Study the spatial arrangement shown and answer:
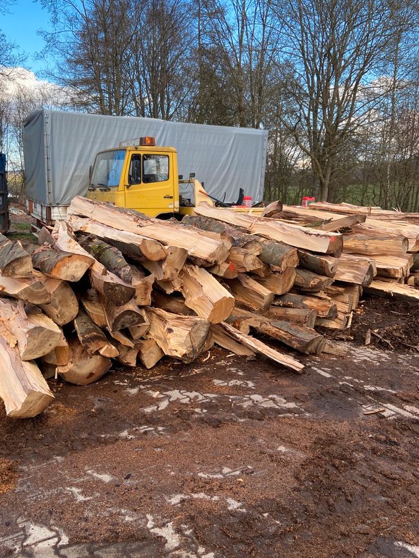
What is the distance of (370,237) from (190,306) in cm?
377

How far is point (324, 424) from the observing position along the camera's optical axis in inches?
146

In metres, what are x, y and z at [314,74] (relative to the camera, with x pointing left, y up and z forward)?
(-4.61, 9.00, 19.02)

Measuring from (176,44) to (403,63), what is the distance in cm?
1066

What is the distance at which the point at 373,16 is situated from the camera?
1754 centimetres

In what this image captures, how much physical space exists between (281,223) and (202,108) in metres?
18.4

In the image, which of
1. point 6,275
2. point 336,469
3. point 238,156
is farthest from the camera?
point 238,156

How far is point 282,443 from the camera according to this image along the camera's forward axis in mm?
3392

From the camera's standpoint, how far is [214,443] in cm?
337

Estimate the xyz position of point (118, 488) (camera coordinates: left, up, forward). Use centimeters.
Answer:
(58, -135, 282)

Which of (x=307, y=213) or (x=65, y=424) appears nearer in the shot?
(x=65, y=424)

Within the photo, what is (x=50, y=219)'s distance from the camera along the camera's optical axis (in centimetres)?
1191

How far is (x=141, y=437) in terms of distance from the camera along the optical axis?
3.44m

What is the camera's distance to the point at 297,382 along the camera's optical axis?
4502 mm

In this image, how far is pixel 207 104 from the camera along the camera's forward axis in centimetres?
2244

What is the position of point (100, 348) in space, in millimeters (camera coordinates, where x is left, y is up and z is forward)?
(1048, -666, 4156)

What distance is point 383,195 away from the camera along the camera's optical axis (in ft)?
72.8

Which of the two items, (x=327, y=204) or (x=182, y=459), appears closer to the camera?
(x=182, y=459)

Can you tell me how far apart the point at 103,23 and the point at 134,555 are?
2302 cm

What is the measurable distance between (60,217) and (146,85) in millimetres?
12702

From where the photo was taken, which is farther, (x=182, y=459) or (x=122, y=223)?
(x=122, y=223)

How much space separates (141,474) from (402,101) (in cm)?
2041

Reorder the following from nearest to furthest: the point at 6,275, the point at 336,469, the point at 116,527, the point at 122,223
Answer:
the point at 116,527, the point at 336,469, the point at 6,275, the point at 122,223
